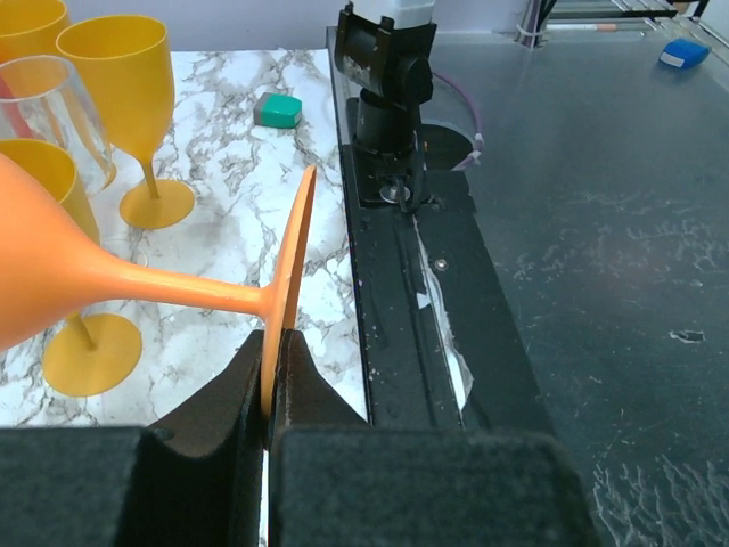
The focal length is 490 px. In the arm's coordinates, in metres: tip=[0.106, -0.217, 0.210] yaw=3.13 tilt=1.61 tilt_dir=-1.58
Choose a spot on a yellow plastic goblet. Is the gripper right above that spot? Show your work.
Yellow plastic goblet: at (116, 45)
Spot straight below the gripper: (273, 341)
Error right in the image ~ -0.141 m
Error up in the image ~ 0.329 m
Image right, in the arm's axes = (cos(yaw), sin(yaw)) = (cos(3.13), sin(3.13)) = (-1.000, 0.012)
Image up, in the arm's axes = (-sin(yaw), cos(yaw)) = (-0.012, -1.000)
Move = error right * image right + error up * image up = -0.141 * (-1.000, 0.012) + 0.329 * (-0.012, -1.000) = (0.137, -0.331) m
Goal = tip + move = (0.106, -0.217) + (0.137, -0.331) = (0.243, -0.548) m
Length of the move = sqrt(0.137**2 + (-0.331)**2) = 0.358 m
Lined up (within 0.02 m)? 0.358 >= 0.02, so no
